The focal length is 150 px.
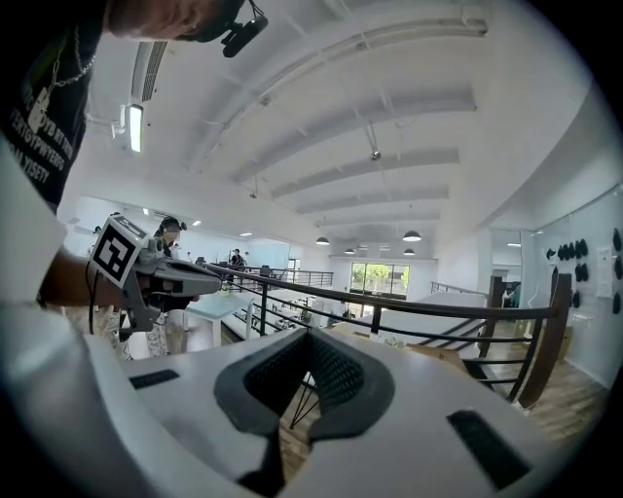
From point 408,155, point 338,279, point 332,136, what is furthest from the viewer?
point 338,279

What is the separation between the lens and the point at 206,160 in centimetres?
254.9

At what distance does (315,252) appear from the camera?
6452mm

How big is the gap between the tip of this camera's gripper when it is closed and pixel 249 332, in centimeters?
202.6

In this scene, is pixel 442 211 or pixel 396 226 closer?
pixel 442 211

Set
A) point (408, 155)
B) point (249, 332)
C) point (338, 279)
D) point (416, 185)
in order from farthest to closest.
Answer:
point (338, 279)
point (416, 185)
point (408, 155)
point (249, 332)

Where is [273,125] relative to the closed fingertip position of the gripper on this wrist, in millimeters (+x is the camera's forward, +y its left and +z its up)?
(2042, 697, 2406)

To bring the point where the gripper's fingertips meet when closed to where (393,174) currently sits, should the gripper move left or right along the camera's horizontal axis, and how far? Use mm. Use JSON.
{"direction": "right", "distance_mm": 2105}

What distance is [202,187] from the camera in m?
3.491

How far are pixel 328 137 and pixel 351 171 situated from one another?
1401 mm

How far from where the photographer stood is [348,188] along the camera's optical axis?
4237mm

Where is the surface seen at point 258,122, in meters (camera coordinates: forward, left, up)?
(2.031, 0.951, 2.374)

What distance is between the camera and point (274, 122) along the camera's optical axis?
206.5 centimetres

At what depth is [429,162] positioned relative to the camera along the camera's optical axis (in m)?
2.392

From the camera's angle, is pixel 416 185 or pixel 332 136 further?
pixel 416 185

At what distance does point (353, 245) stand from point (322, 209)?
2325 millimetres

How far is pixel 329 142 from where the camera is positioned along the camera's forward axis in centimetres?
258.0

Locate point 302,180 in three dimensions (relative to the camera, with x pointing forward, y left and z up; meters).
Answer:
(4.160, 0.282, 2.233)

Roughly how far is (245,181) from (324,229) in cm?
401.8

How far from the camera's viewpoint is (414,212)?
186.74 inches

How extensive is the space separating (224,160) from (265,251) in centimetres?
363.3

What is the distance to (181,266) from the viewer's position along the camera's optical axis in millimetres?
203

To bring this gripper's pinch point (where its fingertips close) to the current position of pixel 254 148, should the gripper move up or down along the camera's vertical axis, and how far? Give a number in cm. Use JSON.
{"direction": "up", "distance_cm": 238.9}

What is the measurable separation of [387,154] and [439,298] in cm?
301.8

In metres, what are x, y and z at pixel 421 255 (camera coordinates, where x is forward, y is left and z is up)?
(5.345, -4.566, -0.034)

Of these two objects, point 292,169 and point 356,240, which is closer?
point 292,169

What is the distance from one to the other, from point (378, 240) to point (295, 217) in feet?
12.538
